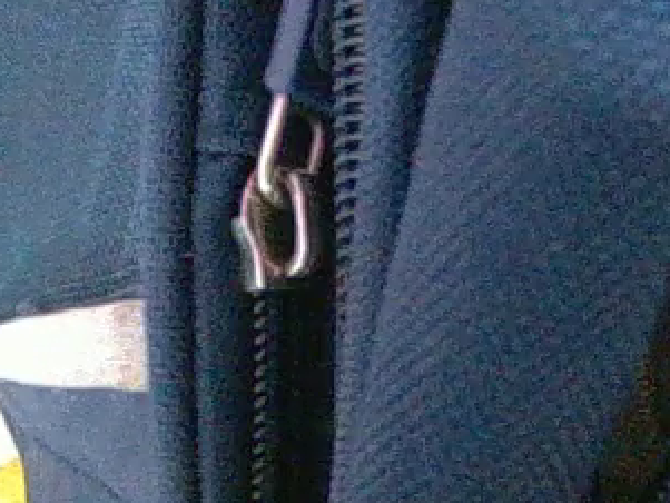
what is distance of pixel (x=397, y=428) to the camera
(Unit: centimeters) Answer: 6.3 centimeters
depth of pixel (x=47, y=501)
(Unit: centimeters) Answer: 18.2 centimeters
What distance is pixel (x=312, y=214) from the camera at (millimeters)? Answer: 95 millimeters
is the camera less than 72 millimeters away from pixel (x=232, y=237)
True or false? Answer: false
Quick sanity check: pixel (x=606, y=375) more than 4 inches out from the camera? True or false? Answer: false
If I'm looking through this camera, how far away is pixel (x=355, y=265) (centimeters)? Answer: 7.6 centimeters
